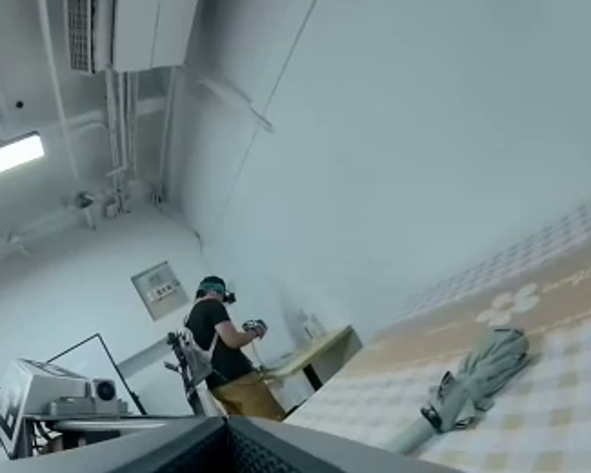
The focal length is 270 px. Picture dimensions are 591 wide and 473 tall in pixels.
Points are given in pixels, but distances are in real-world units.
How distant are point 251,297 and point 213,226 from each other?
83.3 centimetres

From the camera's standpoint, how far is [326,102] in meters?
1.431

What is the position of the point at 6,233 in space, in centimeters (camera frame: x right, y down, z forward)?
(-274.6, -15.1, 176.8)

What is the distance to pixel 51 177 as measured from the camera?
2.048m

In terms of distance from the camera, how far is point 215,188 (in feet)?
8.060

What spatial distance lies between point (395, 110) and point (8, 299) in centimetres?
350.6

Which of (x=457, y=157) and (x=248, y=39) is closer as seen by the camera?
(x=457, y=157)

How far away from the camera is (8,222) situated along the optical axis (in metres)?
1.816

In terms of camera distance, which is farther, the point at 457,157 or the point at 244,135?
the point at 244,135

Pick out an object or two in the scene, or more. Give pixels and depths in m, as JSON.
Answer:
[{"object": "umbrella", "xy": [475, 375], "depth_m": 0.392}]

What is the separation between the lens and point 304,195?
1.781m

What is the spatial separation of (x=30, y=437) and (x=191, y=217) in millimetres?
3121

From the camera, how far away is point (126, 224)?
9.279ft

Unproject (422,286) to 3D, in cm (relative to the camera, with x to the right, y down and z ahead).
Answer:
(66.4, 24.0, 140.2)

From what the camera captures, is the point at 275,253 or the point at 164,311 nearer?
the point at 275,253

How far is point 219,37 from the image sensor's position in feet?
5.727

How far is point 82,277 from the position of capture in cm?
229.0

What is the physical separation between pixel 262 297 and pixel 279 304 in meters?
0.227
